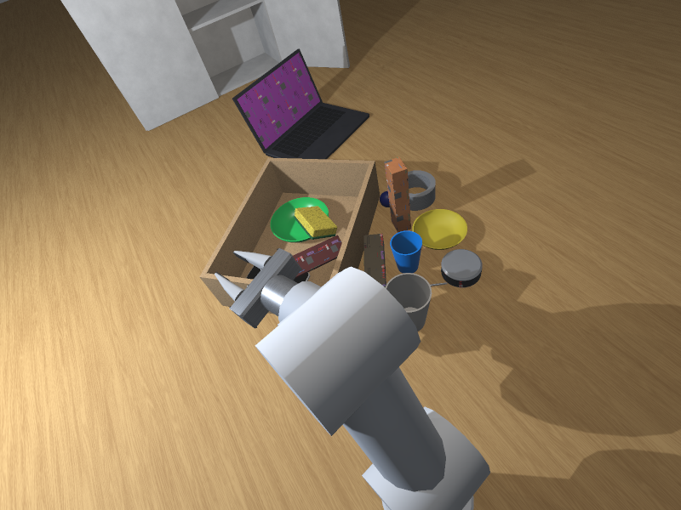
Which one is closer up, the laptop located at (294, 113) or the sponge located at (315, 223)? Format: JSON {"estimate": "sponge"}
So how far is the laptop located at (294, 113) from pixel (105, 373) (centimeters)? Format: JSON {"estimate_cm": 94.7}
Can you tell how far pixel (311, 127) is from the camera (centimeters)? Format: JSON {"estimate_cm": 131.2}
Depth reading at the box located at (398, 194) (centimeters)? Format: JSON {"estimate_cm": 87.3}
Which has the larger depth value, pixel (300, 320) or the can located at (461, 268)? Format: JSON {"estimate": "can located at (461, 268)"}
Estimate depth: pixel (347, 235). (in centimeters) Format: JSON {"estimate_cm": 83.8}
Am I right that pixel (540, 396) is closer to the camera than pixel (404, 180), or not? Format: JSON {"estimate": true}
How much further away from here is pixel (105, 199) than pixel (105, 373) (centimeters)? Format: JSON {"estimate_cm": 42.1}
